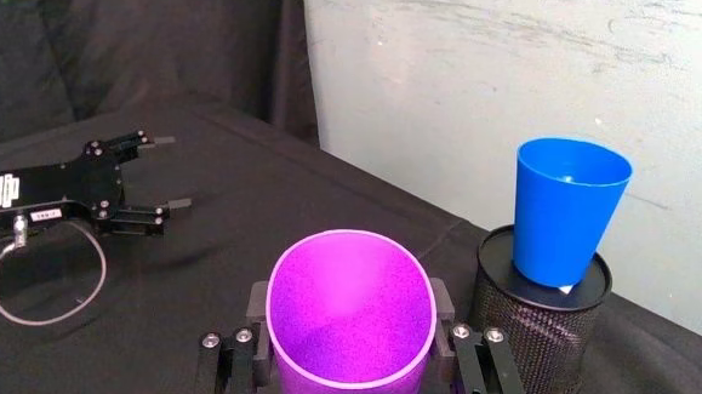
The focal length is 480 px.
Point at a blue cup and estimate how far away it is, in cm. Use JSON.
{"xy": [571, 213], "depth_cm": 27.1}
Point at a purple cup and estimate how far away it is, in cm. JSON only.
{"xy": [351, 302], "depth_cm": 17.2}
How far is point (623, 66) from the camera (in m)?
0.600
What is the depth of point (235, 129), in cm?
75.2
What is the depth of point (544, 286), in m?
0.306
